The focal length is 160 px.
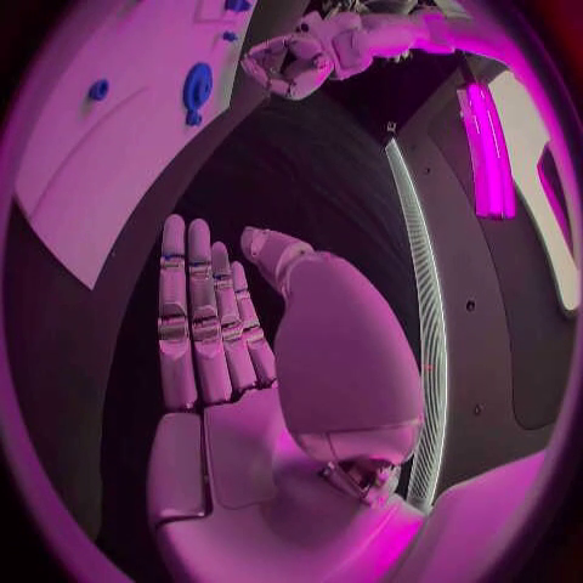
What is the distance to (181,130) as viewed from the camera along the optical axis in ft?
0.552

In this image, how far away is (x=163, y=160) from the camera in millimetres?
162

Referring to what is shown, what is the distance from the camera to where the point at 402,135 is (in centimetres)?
172.6
